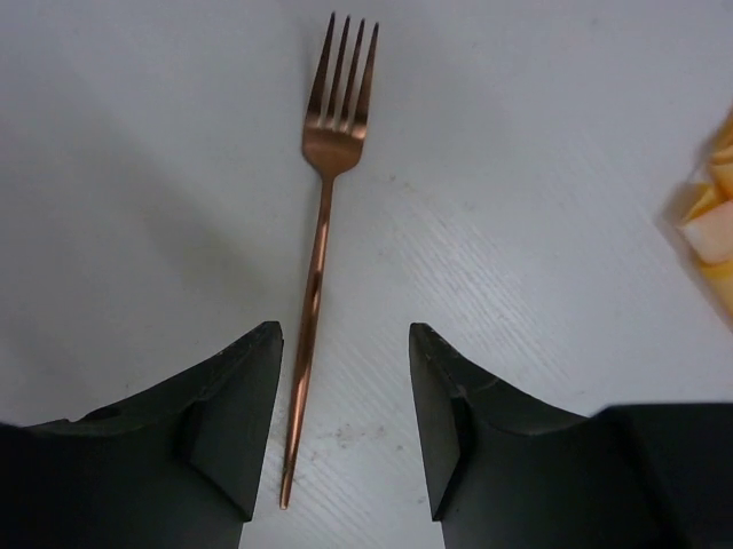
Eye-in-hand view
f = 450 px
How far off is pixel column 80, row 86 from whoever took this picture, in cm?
17.5

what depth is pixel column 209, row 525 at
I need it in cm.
8.1

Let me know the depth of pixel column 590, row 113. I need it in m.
0.215

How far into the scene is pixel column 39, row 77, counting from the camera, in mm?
172

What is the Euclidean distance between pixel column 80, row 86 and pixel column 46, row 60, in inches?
0.6

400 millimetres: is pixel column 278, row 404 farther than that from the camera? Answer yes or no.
no

